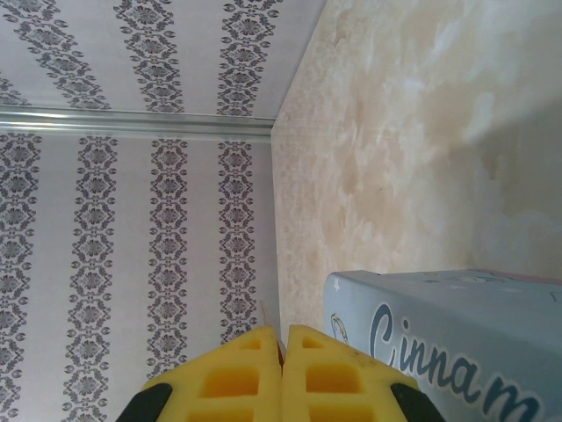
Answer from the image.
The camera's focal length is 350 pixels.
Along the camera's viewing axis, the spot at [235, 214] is 70.5 centimetres out.
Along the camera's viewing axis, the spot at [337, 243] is 34.7 centimetres out.
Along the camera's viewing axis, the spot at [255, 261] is 69.5 centimetres out.
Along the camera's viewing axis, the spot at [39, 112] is 63.6 centimetres out.
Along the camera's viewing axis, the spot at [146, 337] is 62.7 centimetres out.
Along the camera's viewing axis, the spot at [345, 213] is 32.6 centimetres out.
